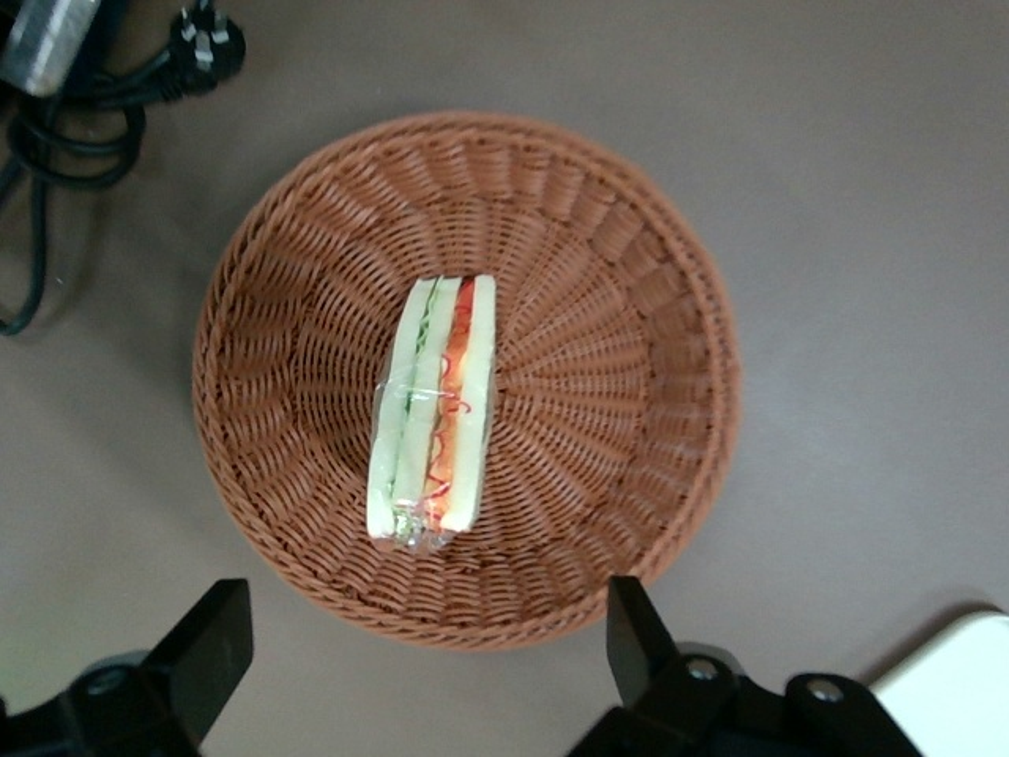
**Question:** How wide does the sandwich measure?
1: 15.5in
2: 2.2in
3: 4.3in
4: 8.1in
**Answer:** 2

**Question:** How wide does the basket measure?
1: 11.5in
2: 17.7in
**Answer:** 1

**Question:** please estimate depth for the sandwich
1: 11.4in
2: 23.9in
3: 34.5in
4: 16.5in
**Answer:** 1

